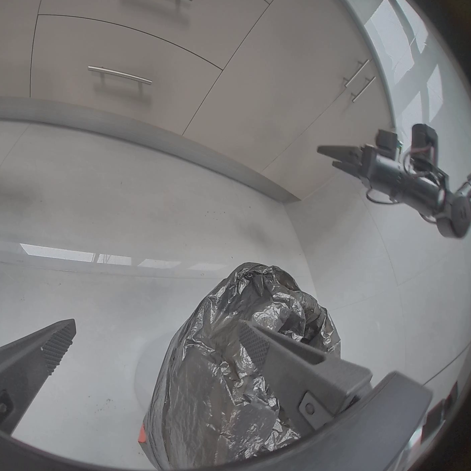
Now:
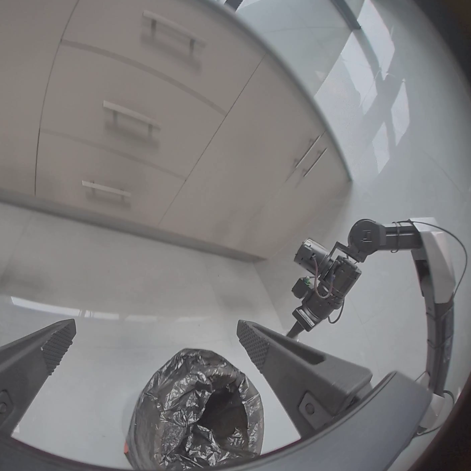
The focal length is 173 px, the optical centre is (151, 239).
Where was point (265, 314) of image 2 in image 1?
[296, 260]
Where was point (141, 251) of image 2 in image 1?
[161, 167]
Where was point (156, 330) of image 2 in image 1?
[181, 258]
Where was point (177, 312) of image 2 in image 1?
[206, 239]
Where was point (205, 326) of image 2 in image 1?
[238, 261]
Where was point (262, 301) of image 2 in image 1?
[293, 246]
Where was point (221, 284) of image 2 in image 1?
[253, 217]
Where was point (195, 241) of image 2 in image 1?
[225, 165]
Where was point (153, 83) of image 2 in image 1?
out of view
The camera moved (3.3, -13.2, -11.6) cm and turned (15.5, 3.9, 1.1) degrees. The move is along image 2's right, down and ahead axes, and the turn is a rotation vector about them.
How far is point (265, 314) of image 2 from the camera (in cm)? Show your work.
Match in image 1: (296, 260)
Lens distortion: too large to triangulate
Depth: about 78.4 cm
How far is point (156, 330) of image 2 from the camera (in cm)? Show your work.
Match in image 1: (181, 258)
Lens distortion: too large to triangulate
Depth: about 50.9 cm
